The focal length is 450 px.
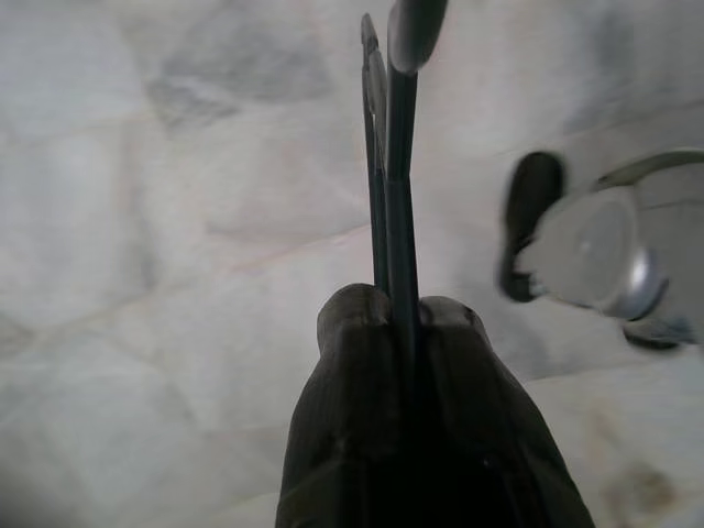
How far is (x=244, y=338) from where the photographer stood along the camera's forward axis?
2.264 feet

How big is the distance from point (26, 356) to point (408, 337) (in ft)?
3.190

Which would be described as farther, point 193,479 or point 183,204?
point 193,479

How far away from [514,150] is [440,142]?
95 mm

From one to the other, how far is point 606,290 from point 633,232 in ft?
0.117

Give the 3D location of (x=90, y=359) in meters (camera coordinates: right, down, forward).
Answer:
(-0.468, 0.162, 0.784)

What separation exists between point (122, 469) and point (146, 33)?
75.7cm

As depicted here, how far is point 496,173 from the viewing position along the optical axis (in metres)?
0.583

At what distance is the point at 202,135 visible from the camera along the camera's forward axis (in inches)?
24.47

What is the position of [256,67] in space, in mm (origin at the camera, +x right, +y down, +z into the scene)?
(-132, -268, 592)

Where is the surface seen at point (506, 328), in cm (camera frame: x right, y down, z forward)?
(21.4, 8.7, 63.1)

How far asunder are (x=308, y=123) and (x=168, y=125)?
20.2cm

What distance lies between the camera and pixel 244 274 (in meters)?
0.661

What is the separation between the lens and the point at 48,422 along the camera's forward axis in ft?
2.756

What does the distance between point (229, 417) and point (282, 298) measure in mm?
250

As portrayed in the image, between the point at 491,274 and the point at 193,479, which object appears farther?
the point at 193,479

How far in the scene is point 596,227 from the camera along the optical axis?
0.271m

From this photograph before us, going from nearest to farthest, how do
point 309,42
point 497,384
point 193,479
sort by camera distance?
1. point 497,384
2. point 309,42
3. point 193,479

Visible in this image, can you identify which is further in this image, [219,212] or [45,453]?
[45,453]

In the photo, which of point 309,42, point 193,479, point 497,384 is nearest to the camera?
point 497,384

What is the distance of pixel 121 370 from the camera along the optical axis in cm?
77.4

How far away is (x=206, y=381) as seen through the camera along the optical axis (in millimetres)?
734

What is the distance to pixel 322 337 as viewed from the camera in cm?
8.3
